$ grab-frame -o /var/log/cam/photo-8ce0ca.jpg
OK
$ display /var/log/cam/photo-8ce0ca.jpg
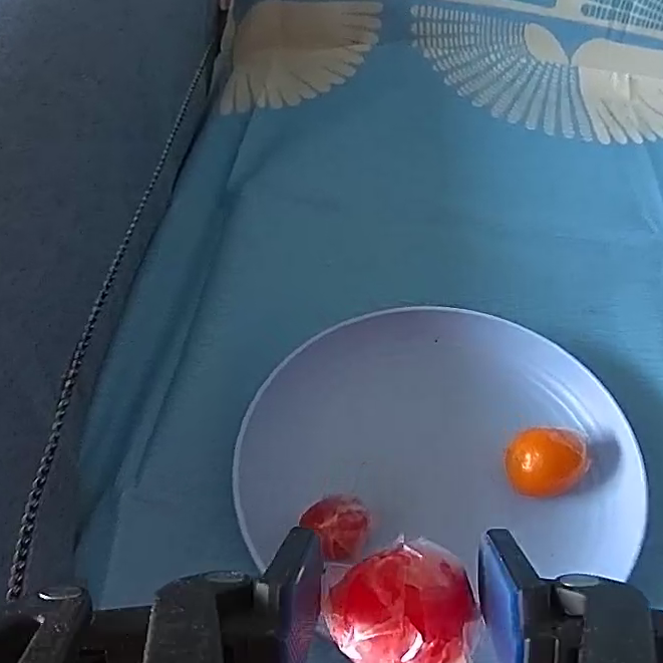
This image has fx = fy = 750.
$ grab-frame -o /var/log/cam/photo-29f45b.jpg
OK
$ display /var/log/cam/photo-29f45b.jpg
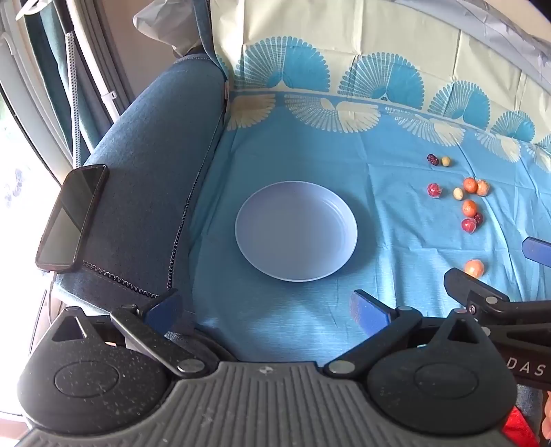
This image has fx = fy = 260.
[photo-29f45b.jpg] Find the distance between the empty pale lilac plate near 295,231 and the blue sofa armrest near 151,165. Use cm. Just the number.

25.1

